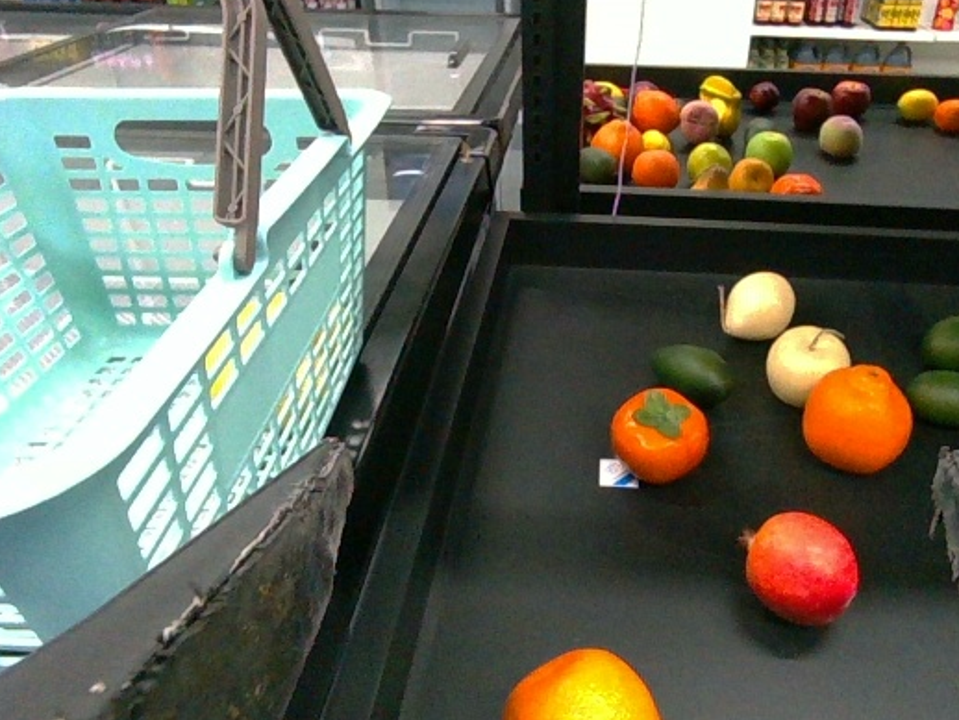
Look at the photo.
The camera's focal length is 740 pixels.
### Any idea how wide the red pomegranate-like fruit at pixel [800, 565] is?
(A) 7.7 centimetres (B) 14.2 centimetres (C) 26.3 centimetres
A

### Which object, the red pomegranate-like fruit at pixel [800, 565] or the deck at pixel [541, 491], has more distance to the camera?
(A) the red pomegranate-like fruit (B) the deck
B

### How far back from the lens is the orange at pixel [582, 707]?
(A) 28.7 centimetres (B) 42.2 centimetres (C) 19.5 centimetres (D) 13.3 centimetres
B

### What is the true 3D distance from the red pomegranate-like fruit at pixel [800, 565] to the orange at pixel [582, 707]?
(A) 37.4 centimetres (B) 19.4 centimetres
B

